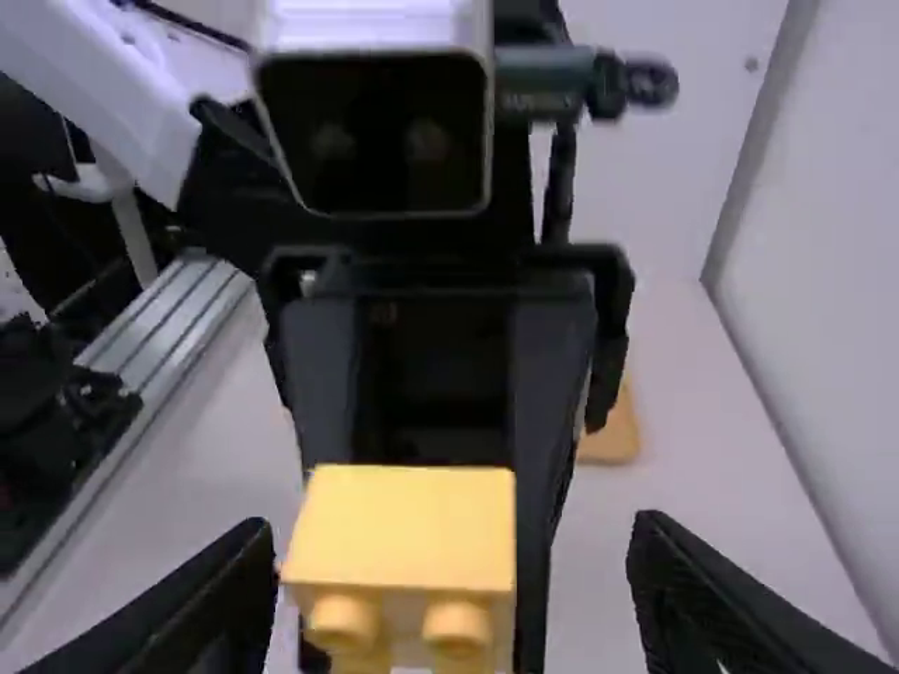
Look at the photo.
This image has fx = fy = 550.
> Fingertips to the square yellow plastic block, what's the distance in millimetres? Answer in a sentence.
Distance is 20 millimetres.
